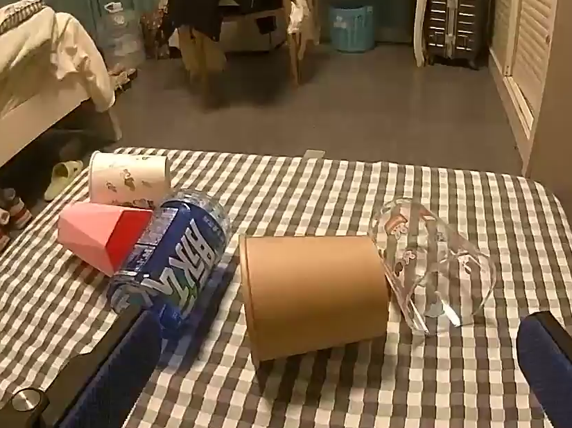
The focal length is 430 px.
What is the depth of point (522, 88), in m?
1.708
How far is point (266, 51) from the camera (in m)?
2.568
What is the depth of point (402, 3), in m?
2.464
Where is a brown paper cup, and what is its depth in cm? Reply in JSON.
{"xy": [312, 292], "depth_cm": 24.7}
